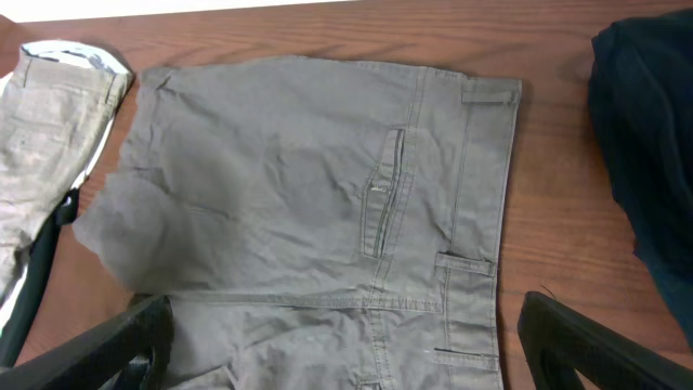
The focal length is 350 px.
Question: Of two statements, 'the navy garment located at 641,81 is left of the centre' and 'the navy garment located at 641,81 is right of the centre', which is false, the first or the second?
Answer: The first.

Question: Does the right side of the frame lie nearer to the navy garment located at 641,81 than the left side does?
Answer: Yes.

